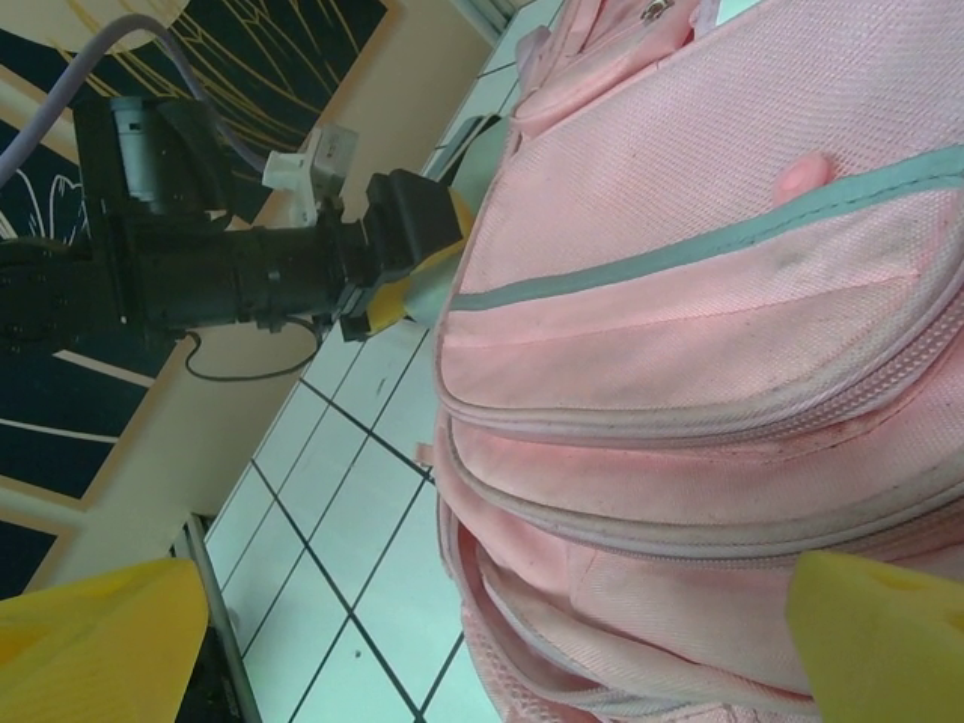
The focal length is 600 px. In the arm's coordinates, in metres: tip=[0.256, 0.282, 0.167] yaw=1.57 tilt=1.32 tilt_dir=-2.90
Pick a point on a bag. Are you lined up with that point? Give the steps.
Bag: at (701, 357)
Spot straight below the gripper: (737, 690)
Gap right in the image ≈ 0.028 m (measured in the arm's xy plane; from this camera angle, the point appears left of the landing spot)
Gap up in the image ≈ 0.064 m
Image right, in the arm's axes = (cos(yaw), sin(yaw)) = (cos(1.57), sin(1.57)) = (0.001, 1.000)
Image up, in the arm's axes = (-sin(yaw), cos(yaw)) = (-1.000, 0.001)
Move = gap right × image right + gap up × image up = 0.028 × (0.001, 1.000) + 0.064 × (-1.000, 0.001) = (-0.064, 0.028) m
New position = tip + move = (0.256, 0.282) + (-0.064, 0.028) = (0.192, 0.310) m
Length of the move = √((-0.064)² + 0.028²) = 0.070 m
Lined up (within 0.02 m)? 0.070 ≥ 0.02, so no
